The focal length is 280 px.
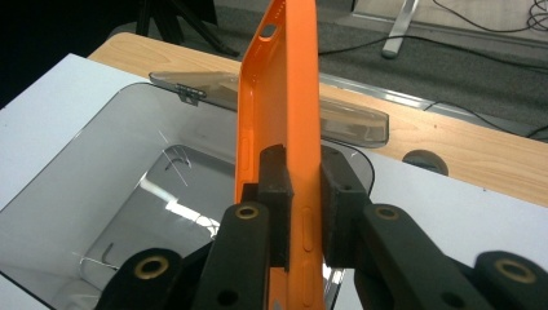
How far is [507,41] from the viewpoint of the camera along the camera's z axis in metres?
1.284

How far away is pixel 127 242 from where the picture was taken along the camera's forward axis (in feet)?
0.909

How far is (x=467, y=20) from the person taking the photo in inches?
51.90

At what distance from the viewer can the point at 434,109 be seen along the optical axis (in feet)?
3.669

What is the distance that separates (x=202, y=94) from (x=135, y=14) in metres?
1.349

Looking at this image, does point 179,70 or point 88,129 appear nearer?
point 88,129

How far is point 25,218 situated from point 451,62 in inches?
59.06

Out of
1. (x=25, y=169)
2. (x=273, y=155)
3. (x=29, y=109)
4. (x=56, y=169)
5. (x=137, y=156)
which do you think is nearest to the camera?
(x=273, y=155)

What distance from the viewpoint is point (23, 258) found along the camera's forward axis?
0.684 ft

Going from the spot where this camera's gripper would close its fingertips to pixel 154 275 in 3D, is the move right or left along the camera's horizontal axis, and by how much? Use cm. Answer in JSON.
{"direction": "left", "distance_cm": 3.2}

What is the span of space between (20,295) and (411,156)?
42.2 cm

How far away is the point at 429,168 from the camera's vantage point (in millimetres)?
315

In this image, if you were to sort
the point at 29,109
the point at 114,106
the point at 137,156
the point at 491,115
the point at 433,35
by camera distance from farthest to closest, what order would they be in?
the point at 433,35
the point at 491,115
the point at 29,109
the point at 137,156
the point at 114,106

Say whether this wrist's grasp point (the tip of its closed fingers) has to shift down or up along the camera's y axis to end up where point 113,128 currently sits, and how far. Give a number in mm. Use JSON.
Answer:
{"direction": "up", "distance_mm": 31}

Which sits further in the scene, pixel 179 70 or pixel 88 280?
pixel 179 70

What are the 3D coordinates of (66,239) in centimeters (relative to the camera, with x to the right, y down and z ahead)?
(-18.6, 7.7, 25.1)

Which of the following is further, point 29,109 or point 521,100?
point 521,100

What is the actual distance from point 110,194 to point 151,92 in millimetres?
113

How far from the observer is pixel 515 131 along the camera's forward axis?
41.13 inches

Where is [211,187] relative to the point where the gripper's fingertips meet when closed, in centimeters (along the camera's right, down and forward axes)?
(-7.5, 2.9, 19.0)

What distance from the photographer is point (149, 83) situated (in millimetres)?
259

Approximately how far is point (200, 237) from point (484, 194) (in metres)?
0.282

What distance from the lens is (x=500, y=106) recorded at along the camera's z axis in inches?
43.64

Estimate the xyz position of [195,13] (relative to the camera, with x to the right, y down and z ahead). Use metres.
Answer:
(-0.383, -0.697, 1.382)

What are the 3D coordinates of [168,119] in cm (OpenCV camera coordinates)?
(-11.9, -4.0, 31.9)

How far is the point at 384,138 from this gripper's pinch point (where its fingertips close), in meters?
0.138

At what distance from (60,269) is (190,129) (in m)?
0.187
